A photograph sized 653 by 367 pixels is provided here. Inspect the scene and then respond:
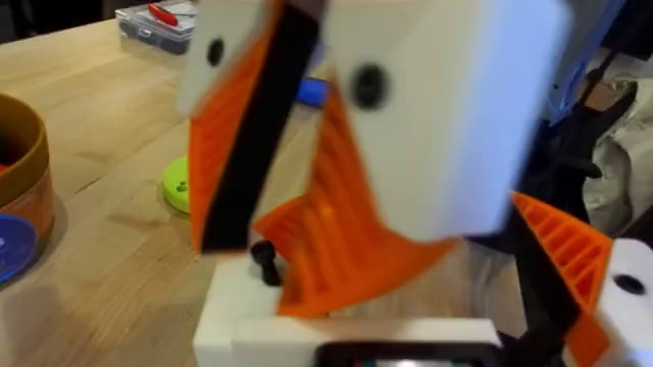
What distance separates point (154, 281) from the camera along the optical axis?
0.303 metres

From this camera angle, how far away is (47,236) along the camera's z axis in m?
0.296

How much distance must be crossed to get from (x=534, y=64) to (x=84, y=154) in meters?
0.438

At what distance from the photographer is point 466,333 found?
0.286ft

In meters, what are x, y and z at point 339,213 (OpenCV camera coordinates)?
(0.005, 0.008, 0.118)

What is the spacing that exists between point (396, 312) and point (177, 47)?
58.3 centimetres

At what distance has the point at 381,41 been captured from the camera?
0.096 m

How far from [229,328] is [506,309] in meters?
0.350

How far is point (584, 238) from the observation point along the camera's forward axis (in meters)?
0.113

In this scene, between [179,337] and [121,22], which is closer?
[179,337]

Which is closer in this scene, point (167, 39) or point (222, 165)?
point (222, 165)

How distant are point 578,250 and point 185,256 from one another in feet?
0.980

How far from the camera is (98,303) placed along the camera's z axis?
10.95 inches

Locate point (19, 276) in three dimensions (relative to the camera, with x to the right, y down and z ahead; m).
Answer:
(-0.229, 0.067, 0.280)

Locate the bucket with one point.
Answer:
(22, 178)

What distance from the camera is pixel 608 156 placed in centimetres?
131.6

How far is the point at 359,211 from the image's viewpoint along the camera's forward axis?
0.114 meters

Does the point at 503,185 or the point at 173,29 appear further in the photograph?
the point at 173,29
